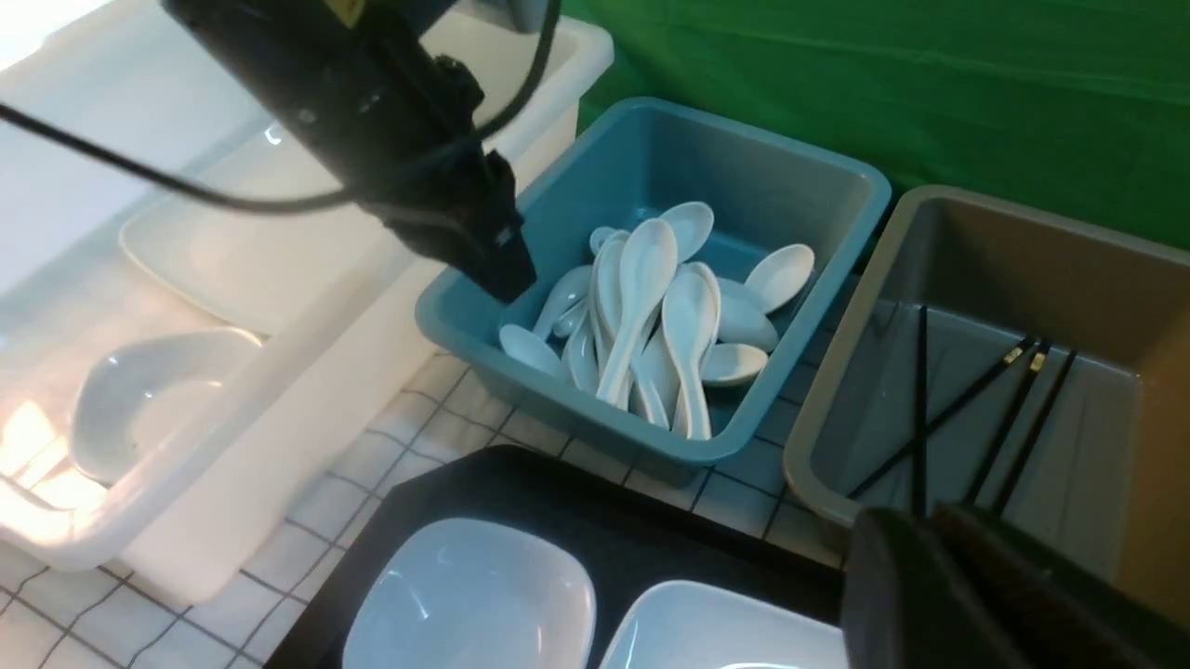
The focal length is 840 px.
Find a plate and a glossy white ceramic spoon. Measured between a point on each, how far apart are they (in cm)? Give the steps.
Plate: pixel (481, 596), depth ~ 48.6 cm
Glossy white ceramic spoon: pixel (778, 277), depth ~ 64.2 cm
Difference in the image plane ~ 28.2 cm
Depth difference = 64.2 - 48.6 = 15.6 cm
Total distance = sqrt(difference in the image plane**2 + depth difference**2) = sqrt(28.2**2 + 15.6**2) = 32.2 cm
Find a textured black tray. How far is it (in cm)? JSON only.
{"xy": [642, 544], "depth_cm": 51.6}
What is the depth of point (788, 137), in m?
0.657
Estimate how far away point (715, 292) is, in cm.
59.9
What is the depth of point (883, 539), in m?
0.098
